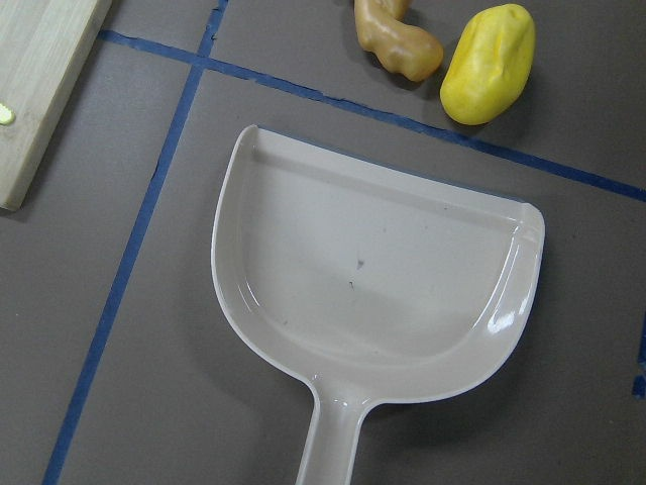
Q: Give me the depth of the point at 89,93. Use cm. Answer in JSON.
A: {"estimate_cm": 36.9}
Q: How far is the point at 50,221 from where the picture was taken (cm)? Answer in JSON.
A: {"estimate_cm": 35.1}
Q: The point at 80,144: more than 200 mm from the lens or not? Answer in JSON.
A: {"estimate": true}
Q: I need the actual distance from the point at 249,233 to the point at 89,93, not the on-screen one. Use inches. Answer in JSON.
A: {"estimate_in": 6.7}
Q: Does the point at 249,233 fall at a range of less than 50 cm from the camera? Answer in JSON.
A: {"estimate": true}
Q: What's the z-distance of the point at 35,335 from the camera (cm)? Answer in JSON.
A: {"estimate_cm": 33.7}
